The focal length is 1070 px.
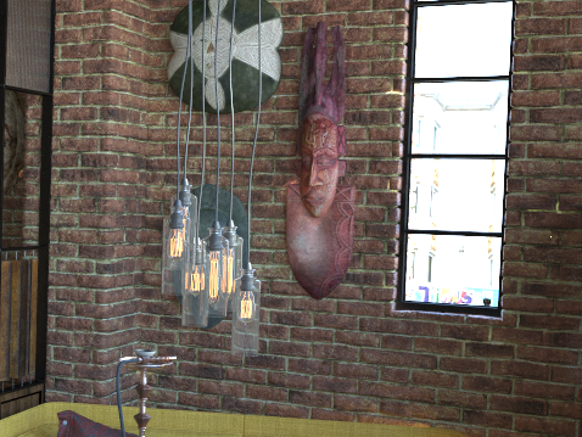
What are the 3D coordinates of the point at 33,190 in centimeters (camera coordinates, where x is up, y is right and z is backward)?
(13, -112, -461)

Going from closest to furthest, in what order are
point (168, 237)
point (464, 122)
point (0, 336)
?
point (168, 237), point (0, 336), point (464, 122)

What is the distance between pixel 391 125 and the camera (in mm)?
4542

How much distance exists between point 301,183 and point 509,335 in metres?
1.00

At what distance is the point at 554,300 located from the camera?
4365mm

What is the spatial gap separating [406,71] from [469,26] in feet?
0.97

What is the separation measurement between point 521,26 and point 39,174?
6.65ft

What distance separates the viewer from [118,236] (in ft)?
15.1

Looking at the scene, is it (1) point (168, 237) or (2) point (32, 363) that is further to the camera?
(2) point (32, 363)

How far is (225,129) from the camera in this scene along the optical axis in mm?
4738

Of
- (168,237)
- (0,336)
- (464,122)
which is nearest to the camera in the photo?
(168,237)

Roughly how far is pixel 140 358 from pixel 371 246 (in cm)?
174

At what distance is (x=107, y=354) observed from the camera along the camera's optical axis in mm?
4542

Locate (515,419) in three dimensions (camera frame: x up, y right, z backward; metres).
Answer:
(-0.78, 0.85, -4.40)

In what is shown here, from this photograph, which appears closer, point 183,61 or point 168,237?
point 168,237

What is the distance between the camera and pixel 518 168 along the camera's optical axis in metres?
4.39

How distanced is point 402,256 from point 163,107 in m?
1.23

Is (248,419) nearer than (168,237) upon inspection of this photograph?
No

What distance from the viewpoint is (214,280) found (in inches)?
118

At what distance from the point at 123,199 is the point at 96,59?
2.03 feet

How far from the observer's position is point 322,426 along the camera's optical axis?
14.7 ft

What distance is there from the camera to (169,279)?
3002mm

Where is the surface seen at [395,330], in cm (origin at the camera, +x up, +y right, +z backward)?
(-46, 41, -453)
